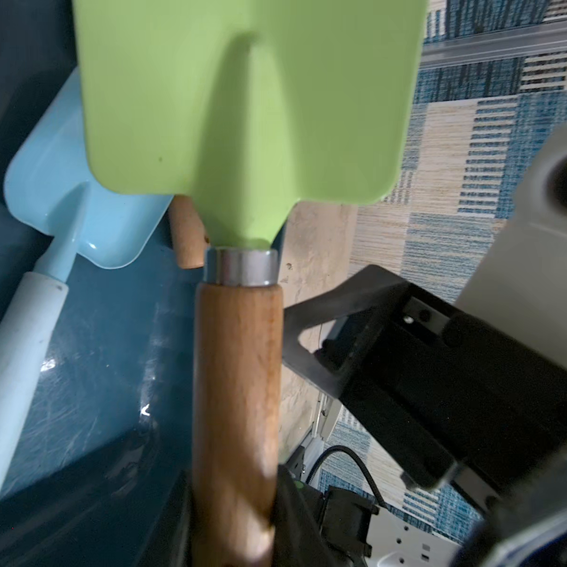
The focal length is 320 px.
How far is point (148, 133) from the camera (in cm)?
7.2
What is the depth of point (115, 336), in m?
0.18
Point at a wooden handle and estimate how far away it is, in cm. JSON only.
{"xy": [237, 313], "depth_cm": 7.3}
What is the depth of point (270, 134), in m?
0.07
